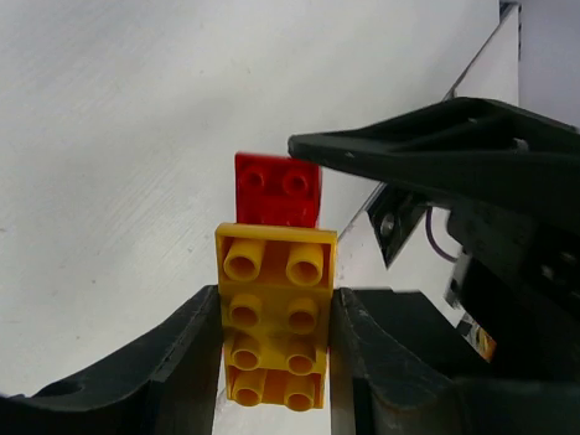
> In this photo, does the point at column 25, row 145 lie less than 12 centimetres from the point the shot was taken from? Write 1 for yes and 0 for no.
0
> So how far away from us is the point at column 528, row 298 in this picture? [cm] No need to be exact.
About 18 centimetres.
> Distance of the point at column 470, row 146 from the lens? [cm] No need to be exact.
About 17 centimetres.
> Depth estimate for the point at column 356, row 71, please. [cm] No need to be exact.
About 46 centimetres.
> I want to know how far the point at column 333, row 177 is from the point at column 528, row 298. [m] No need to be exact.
About 0.31 metres.
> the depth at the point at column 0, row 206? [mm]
About 256 millimetres.
